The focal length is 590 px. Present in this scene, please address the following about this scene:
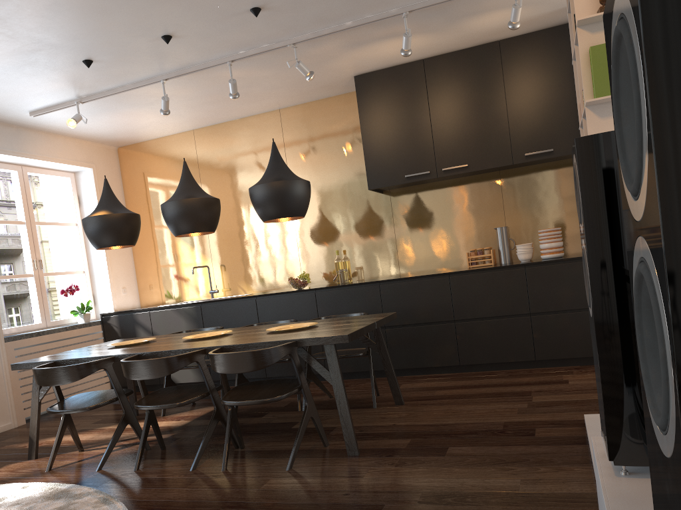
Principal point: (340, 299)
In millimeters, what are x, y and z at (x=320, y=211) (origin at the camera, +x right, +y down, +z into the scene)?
(-212, -919, 6155)

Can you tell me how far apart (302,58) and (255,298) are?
2.24 meters

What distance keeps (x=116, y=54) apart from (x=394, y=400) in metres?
3.22

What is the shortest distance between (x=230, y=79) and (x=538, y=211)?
2.96 metres

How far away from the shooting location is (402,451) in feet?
10.6

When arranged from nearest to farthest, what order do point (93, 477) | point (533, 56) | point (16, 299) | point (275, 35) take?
1. point (93, 477)
2. point (275, 35)
3. point (533, 56)
4. point (16, 299)

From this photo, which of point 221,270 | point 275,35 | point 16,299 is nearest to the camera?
point 275,35

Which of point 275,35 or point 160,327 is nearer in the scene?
point 275,35

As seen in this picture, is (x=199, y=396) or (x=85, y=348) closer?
(x=199, y=396)

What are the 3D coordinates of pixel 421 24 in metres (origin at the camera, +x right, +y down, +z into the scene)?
(0.61, -2.07, 4.44)

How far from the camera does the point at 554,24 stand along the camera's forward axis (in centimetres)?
480

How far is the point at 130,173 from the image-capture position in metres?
6.90

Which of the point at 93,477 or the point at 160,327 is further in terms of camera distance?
the point at 160,327

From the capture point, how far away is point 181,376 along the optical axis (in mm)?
6090

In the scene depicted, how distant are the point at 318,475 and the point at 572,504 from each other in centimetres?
126

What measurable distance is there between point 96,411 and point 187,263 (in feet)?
6.51

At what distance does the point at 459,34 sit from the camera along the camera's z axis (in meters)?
4.75

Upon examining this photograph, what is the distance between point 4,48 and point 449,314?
3844mm

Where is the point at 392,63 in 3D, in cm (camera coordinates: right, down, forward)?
(46, -210, 522)

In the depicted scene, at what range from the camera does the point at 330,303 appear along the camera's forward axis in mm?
5456

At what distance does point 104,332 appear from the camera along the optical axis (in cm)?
637

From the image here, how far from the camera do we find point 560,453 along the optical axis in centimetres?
290

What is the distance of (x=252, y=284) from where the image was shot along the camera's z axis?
21.3 feet
